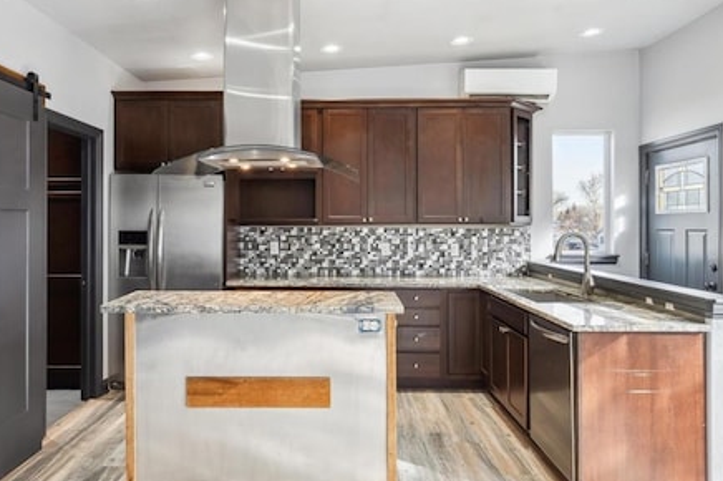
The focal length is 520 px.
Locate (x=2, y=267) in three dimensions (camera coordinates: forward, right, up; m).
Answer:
(2.74, -1.94, -0.15)

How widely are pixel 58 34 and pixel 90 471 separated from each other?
9.16 ft

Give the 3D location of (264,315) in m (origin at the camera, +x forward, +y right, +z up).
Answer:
(2.48, -0.46, -0.35)

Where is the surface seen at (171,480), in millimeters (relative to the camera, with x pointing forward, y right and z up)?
(2526, -909, -1137)

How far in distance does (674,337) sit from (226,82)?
264 centimetres

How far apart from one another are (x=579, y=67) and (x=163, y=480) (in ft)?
16.1

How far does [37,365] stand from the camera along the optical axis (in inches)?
122

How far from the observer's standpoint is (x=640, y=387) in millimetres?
2598

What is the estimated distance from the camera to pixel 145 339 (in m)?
2.49

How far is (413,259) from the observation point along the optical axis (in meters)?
5.03

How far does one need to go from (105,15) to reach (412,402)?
3.54 metres

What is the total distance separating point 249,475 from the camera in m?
2.53

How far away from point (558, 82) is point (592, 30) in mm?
765

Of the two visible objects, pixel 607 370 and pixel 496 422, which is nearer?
pixel 607 370

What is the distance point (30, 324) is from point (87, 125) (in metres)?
1.58

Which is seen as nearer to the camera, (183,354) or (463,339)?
(183,354)

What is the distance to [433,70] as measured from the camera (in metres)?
5.02

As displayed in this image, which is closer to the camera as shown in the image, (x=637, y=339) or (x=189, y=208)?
(x=637, y=339)

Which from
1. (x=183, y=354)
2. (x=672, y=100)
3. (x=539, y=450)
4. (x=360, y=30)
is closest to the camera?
(x=183, y=354)

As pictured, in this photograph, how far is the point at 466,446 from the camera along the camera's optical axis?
334cm

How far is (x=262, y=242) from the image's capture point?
496 cm

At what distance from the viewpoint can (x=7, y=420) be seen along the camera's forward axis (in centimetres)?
283

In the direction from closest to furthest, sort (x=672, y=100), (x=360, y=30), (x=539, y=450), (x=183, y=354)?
(x=183, y=354), (x=539, y=450), (x=360, y=30), (x=672, y=100)
